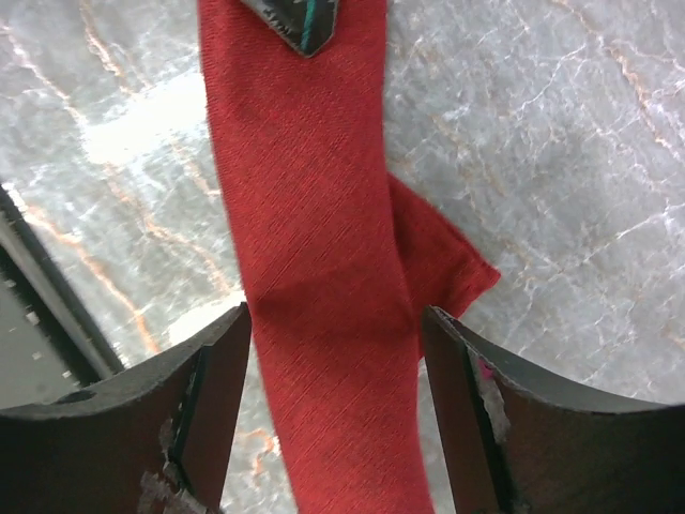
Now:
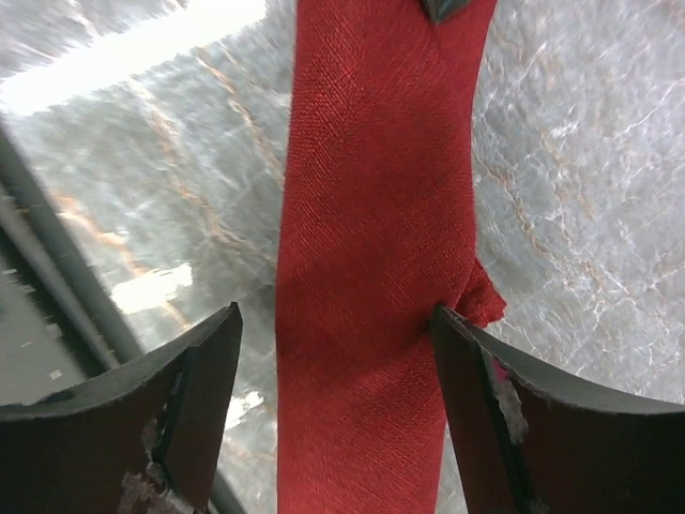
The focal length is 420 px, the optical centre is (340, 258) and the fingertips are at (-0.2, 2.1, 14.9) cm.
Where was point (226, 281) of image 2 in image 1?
[164, 271]
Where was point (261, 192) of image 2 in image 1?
[184, 192]
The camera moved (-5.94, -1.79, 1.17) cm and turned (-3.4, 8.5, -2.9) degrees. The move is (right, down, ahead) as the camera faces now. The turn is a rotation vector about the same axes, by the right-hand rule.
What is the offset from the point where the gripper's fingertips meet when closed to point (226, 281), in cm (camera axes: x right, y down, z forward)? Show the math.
Same point in image 1: (164, 271)
Lens distortion: small
Corrected for the turn = (164, 271) rotated by (3.4, -8.5, 2.9) degrees = (85, 235)
Parallax in x = 85 − 226 = -141 px
Pixels from centre = 85 − 340 = -255 px
Depth = (focal length × move right − pixels from centre × move ahead) ÷ parallax = (420 × (-5.94) − (-255) × 1.17) ÷ (-141) = (-2494.8 − (-298.35)) ÷ (-141) = -2196.45 ÷ (-141) = 15.6 cm
Right of the camera = (x − centre x) × depth ÷ focal length = (226 − 340) × 15.6 ÷ 420 = -4.2 cm
Down from the camera = (y − centre y) × depth ÷ focal length = (281 − 258) × 15.6 ÷ 420 = 0.9 cm
From the fingertips = (right, down, depth) − fingertips = (-4.2, 0.9, 15.6) − (-0.2, 2.1, 14.9) = (-4.0, -1.2, 0.7) cm
Between the fingers? maybe
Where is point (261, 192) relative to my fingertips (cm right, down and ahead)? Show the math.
Same point in image 1: (184, 192)
Lens distortion: small
Corrected for the turn = (184, 192) rotated by (3.4, -8.5, 2.9) degrees = (111, 150)
Parallax in x = 111 − 261 = -150 px
Pixels from centre = 111 − 340 = -229 px
Depth = (focal length × move right − pixels from centre × move ahead) ÷ parallax = (420 × (-5.94) − (-229) × 1.17) ÷ (-150) = (-2494.8 − (-267.93)) ÷ (-150) = -2226.87 ÷ (-150) = 14.8 cm
Right of the camera = (x − centre x) × depth ÷ focal length = (261 − 340) × 14.8 ÷ 420 = -2.8 cm
Down from the camera = (y − centre y) × depth ÷ focal length = (192 − 258) × 14.8 ÷ 420 = -2.3 cm
From the fingertips = (right, down, depth) − fingertips = (-2.8, -2.3, 14.8) − (-0.2, 2.1, 14.9) = (-2.6, -4.4, -0.1) cm
Between the fingers? no
